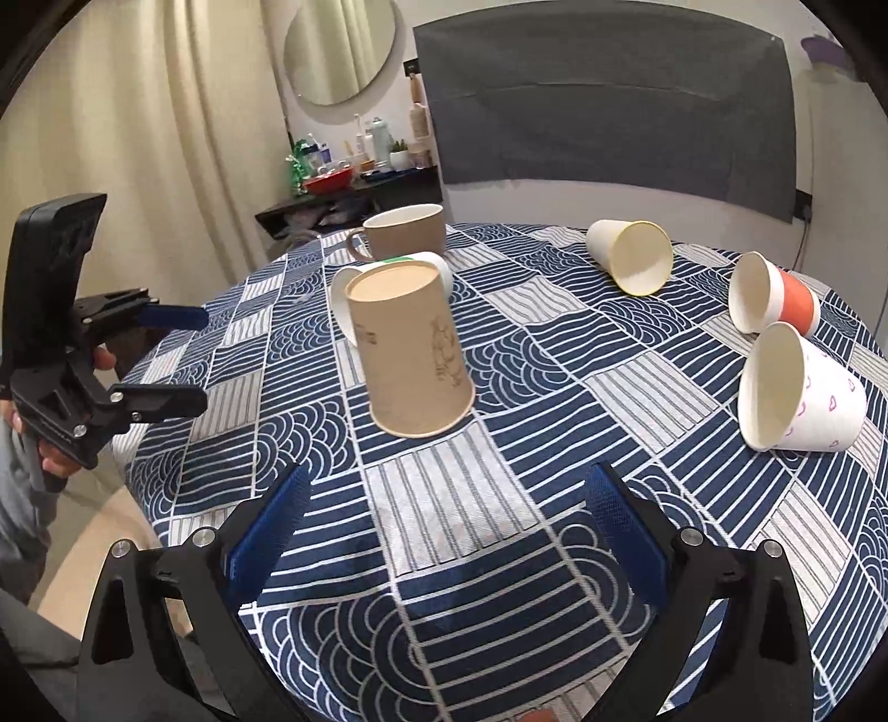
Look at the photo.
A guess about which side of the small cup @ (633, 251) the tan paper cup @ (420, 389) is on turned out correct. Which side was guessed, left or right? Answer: left
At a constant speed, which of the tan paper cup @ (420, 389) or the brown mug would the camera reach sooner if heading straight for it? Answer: the tan paper cup
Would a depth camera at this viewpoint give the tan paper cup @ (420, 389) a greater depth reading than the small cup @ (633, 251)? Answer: no
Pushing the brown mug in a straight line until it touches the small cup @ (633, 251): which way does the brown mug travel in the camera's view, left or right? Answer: right
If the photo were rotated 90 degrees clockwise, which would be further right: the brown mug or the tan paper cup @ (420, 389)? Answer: the brown mug
